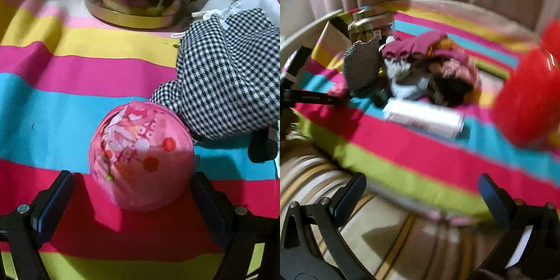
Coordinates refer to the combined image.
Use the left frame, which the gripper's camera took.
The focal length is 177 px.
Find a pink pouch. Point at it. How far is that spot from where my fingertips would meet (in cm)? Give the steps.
Where the fingertips would meet: pixel (132, 168), depth ≈ 13.1 cm
Pink pouch: pixel (141, 156), depth ≈ 10.1 cm
Forward = object depth − fingertip depth = 10.1 − 13.1 = -3.0 cm
Right of the fingertips ≈ 0.6 cm
Down from the fingertips ≈ -1.5 cm
Straight-line distance = √(forward² + right² + down²) = √((-3.0)² + 0.6² + (-1.5)²) = 3.4 cm
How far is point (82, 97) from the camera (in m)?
0.145
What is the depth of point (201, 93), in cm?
10.4
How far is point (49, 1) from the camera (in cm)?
15.6
